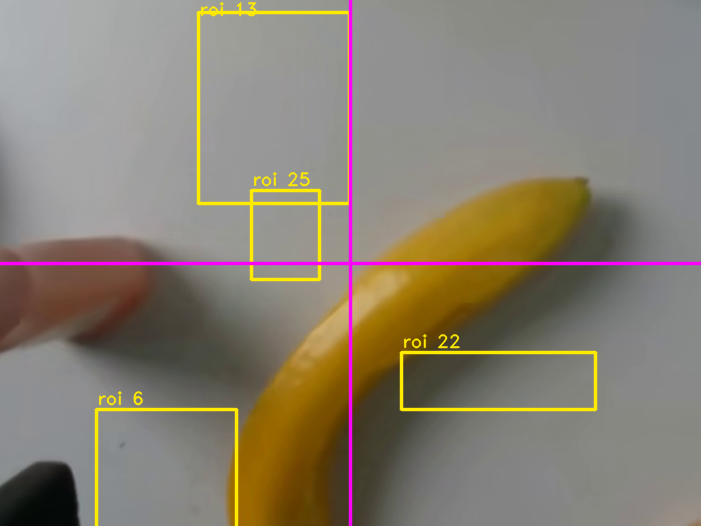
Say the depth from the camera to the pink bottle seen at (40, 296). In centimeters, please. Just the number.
24.2
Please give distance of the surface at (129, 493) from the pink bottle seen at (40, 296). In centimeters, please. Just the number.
12.2
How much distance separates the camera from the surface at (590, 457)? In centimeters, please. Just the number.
29.1
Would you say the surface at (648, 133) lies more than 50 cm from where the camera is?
no
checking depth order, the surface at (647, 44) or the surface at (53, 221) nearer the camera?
surface at (647, 44)
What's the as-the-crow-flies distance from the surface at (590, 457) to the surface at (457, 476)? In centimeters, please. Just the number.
4.9
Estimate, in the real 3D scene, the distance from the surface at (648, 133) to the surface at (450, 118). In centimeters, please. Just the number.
6.8
